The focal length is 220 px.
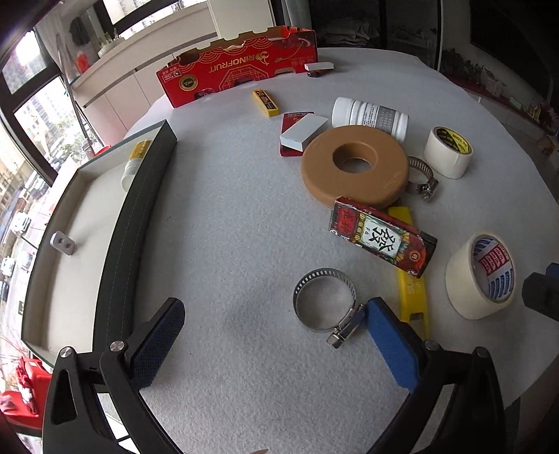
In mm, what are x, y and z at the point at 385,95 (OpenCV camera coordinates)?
(163, -209, 231)

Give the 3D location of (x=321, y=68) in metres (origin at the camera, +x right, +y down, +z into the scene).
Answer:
(0.083, -0.298, 0.283)

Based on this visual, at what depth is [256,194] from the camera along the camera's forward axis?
0.17m

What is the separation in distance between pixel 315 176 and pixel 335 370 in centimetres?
12.3

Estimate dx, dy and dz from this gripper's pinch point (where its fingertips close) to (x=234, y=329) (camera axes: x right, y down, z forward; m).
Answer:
(-0.023, 0.019, -0.012)

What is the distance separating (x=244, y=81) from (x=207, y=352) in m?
0.41

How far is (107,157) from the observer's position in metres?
0.23

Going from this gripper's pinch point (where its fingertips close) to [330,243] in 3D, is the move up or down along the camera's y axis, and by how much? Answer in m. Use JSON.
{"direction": "up", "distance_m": 0.031}

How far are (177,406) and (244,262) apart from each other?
4.32 inches

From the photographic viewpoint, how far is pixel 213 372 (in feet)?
0.35

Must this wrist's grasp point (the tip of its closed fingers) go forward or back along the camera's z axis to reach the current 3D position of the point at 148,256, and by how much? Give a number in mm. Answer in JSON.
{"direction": "forward", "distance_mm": 26}

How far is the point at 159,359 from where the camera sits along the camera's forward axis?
0.07 metres

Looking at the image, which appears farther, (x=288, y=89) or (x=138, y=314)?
(x=288, y=89)

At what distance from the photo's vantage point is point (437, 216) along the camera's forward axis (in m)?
0.13

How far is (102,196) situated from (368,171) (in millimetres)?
308

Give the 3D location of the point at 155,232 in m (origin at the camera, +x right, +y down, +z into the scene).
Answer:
(-0.104, -0.006, 0.169)

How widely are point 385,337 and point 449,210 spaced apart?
123 mm

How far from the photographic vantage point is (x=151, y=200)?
7.11 inches

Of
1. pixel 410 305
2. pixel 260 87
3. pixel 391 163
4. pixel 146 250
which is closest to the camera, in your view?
pixel 410 305

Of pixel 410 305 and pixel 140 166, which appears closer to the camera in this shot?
pixel 410 305

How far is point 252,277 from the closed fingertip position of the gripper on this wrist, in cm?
1.7

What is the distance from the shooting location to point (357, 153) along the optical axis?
154 millimetres

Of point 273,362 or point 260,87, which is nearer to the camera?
point 273,362

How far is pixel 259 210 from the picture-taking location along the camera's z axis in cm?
15.9

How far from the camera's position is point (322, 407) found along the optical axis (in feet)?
0.28

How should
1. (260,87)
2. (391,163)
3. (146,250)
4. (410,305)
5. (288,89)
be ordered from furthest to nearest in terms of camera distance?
1. (260,87)
2. (288,89)
3. (146,250)
4. (391,163)
5. (410,305)

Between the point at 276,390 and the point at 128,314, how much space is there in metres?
0.12
